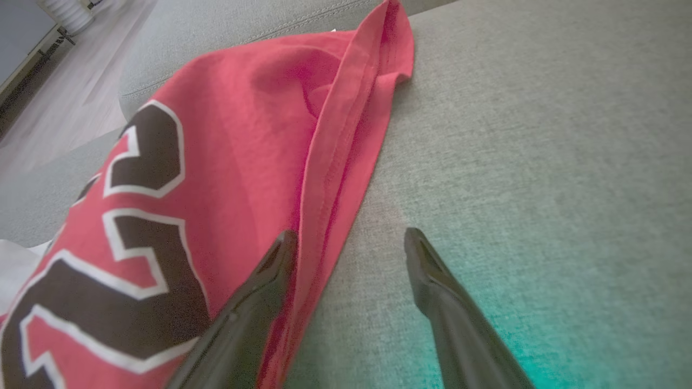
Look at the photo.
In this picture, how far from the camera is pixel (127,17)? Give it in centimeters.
195.3 centimeters from the camera.

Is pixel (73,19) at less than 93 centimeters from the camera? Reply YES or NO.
NO.

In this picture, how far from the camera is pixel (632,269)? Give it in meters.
Close to 0.076 meters.

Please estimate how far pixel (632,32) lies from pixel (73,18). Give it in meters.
About 3.572 meters apart.

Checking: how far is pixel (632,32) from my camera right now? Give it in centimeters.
Maybe 12.1 centimeters.

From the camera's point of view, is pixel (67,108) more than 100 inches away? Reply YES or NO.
NO.

